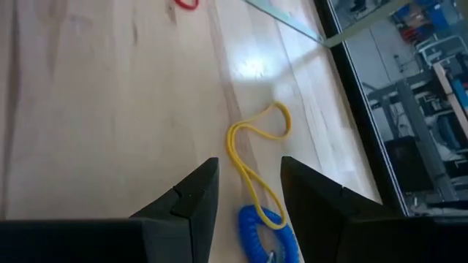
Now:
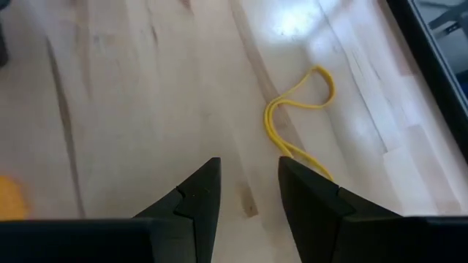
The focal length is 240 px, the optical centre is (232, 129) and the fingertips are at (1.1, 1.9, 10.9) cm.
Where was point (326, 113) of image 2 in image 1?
[281, 146]
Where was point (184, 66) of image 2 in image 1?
[159, 71]
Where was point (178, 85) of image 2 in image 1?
[150, 87]
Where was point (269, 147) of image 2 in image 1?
[228, 166]
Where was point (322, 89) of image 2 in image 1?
[280, 123]
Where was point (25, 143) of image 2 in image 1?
out of view
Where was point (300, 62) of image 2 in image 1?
[264, 95]
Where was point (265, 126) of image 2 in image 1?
[226, 145]
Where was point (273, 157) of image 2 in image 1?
[230, 176]
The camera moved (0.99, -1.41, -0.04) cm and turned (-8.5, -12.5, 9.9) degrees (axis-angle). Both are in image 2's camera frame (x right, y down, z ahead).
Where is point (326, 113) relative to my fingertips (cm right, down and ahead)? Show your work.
Same point in image 1: (281, 146)
Lens distortion: small
With the camera's turn undone = (281, 146) rotated by (8.5, 12.5, -9.9) degrees = (338, 96)
Disparity in y = 96 − 113 = -17 px
Pixels from centre = 96 − 129 = -33 px
Depth = (focal length × move down − pixels from centre × move ahead) / disparity = (240 × (-1.41) − (-33) × (-0.04)) / (-17) = (-338.4 − 1.32) / (-17) = -339.72 / (-17) = 20.0 cm
Right of the camera = (x − centre x) × depth / focal length = (326 − 232) × 20.0 / 240 = 7.8 cm
Down from the camera = (y − centre y) × depth / focal length = (113 − 129) × 20.0 / 240 = -1.3 cm
Offset = (right, down, depth) − fingertips = (7.8, -1.3, 20.0) − (1.1, 1.9, 10.9) = (6.7, -3.2, 9.1) cm
Between the fingers? no
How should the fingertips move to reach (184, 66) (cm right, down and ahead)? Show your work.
Same point in image 1: (159, 71)
Lens distortion: small
With the camera's turn undone = (159, 71) rotated by (8.5, 12.5, -9.9) degrees = (200, 45)
Disparity in y = 45 − 66 = -21 px
Pixels from centre = 45 − 129 = -84 px
Depth = (focal length × move down − pixels from centre × move ahead) / disparity = (240 × (-1.41) − (-84) × (-0.04)) / (-21) = (-338.4 − 3.36) / (-21) = -341.76 / (-21) = 16.3 cm
Right of the camera = (x − centre x) × depth / focal length = (184 − 232) × 16.3 / 240 = -3.3 cm
Down from the camera = (y − centre y) × depth / focal length = (66 − 129) × 16.3 / 240 = -4.3 cm
Offset = (right, down, depth) − fingertips = (-3.3, -4.3, 16.3) − (1.1, 1.9, 10.9) = (-4.4, -6.2, 5.4) cm
Between the fingers? no
